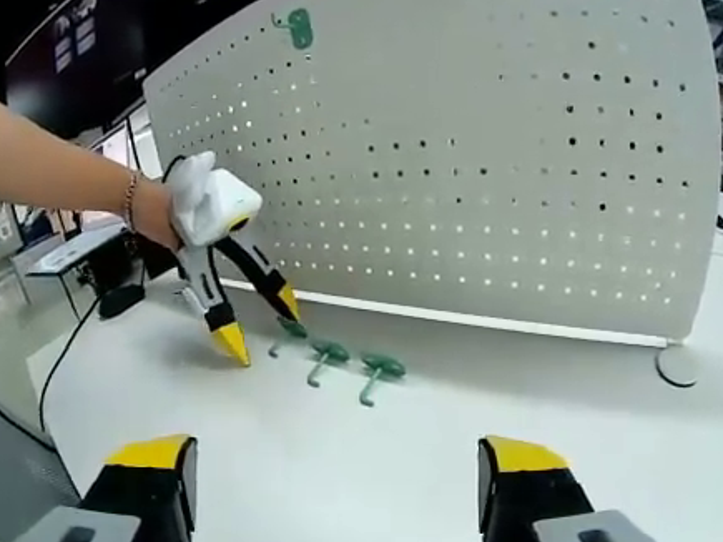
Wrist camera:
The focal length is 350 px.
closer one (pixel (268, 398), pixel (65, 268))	pixel (268, 398)
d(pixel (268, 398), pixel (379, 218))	20 centimetres
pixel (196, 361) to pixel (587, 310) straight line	41 centimetres
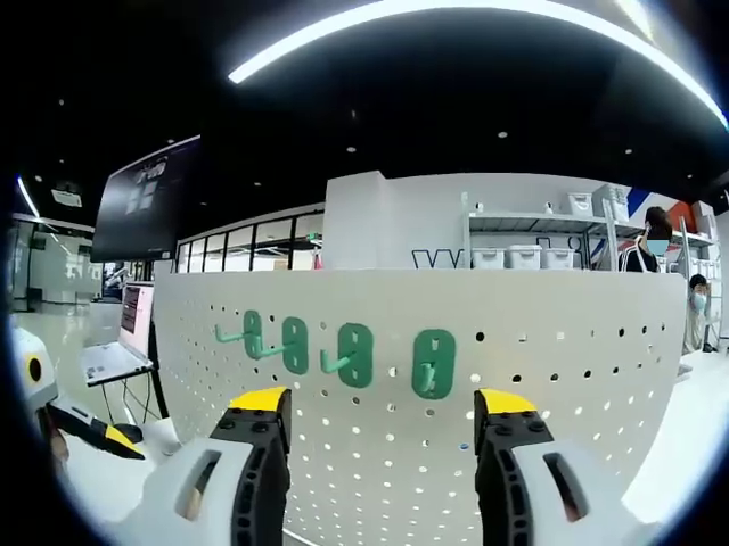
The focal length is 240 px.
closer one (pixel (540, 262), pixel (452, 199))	pixel (540, 262)
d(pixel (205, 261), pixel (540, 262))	620 centimetres
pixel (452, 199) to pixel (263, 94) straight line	232 centimetres
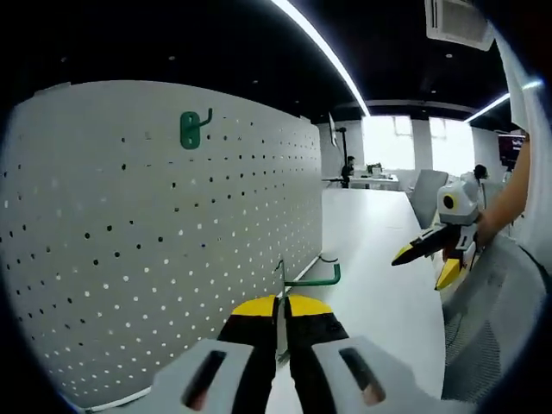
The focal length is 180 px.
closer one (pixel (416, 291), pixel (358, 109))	pixel (416, 291)
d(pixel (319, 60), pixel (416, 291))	352 centimetres
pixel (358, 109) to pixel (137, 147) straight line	577 centimetres
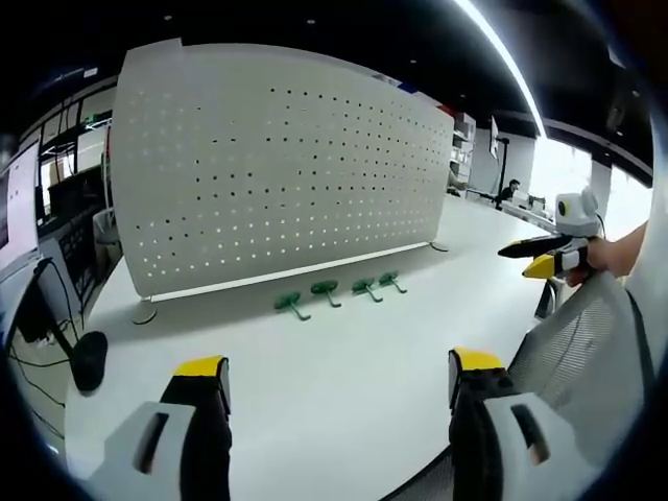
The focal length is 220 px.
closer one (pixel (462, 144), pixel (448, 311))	pixel (448, 311)
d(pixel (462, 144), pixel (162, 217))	507 centimetres
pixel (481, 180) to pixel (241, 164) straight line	538 centimetres
